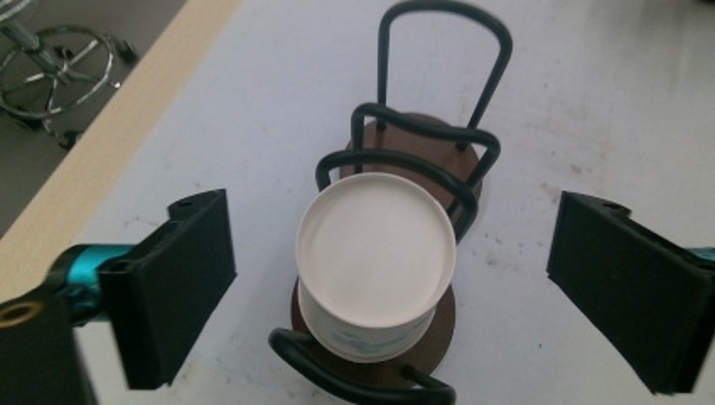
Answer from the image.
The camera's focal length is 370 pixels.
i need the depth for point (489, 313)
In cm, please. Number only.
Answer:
24.6
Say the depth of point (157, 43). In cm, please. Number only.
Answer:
37.5
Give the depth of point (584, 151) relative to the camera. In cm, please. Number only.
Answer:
29.4
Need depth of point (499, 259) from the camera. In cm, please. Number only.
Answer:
26.0
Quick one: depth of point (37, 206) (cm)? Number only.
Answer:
30.2
